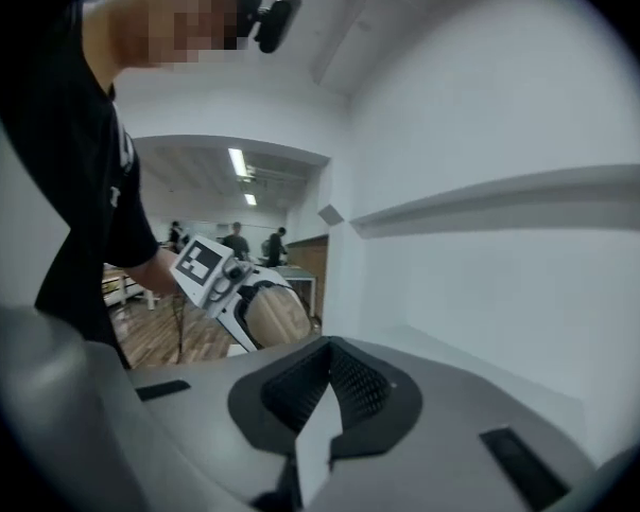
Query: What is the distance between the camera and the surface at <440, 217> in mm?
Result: 747
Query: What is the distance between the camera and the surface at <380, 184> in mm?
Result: 1037
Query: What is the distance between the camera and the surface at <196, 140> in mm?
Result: 1172
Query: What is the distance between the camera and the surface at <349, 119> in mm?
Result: 1509
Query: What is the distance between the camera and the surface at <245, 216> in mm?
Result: 5733
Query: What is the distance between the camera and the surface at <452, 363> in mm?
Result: 473
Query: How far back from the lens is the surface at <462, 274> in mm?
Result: 620
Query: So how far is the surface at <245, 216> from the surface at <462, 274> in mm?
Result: 6409
